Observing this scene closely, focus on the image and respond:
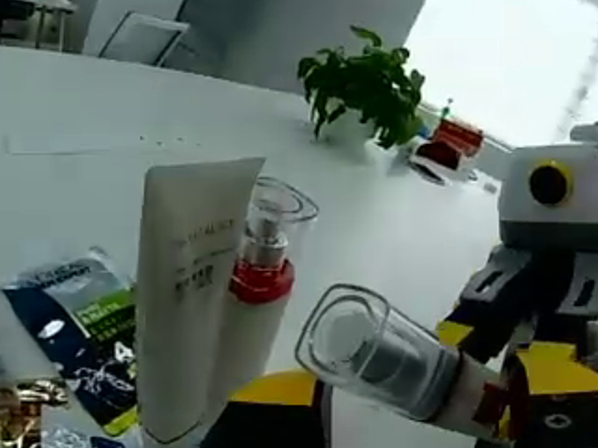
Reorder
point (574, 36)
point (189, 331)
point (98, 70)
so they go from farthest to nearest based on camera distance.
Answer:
point (574, 36), point (98, 70), point (189, 331)

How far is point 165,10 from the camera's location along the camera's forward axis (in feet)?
8.685

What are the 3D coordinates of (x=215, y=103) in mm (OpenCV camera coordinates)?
(-234, -308, 1009)

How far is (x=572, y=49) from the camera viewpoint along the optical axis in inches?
71.06

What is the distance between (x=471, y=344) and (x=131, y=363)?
227 millimetres

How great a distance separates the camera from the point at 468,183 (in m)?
1.351

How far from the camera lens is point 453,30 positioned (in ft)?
7.218

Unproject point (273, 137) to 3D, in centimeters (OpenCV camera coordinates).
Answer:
(-6.5, -20.3, 92.9)

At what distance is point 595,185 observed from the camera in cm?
16.7

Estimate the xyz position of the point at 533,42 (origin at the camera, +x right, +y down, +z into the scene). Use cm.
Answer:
(140.2, -113.7, 193.4)

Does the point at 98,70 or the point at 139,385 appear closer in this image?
the point at 139,385

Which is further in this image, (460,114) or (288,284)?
(460,114)

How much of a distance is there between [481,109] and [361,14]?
1.092 m

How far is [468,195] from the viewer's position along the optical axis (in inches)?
45.89

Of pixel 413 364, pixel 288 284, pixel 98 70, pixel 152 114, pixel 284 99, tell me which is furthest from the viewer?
pixel 284 99

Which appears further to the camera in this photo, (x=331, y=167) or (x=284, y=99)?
(x=284, y=99)

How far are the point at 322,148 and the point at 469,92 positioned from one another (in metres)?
1.687

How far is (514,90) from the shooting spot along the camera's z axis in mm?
2065

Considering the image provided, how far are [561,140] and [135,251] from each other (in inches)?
94.80

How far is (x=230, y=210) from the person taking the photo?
15.6cm

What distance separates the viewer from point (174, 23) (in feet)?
4.051

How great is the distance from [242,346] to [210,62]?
11.257 ft

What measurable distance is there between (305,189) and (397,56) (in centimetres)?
64.4
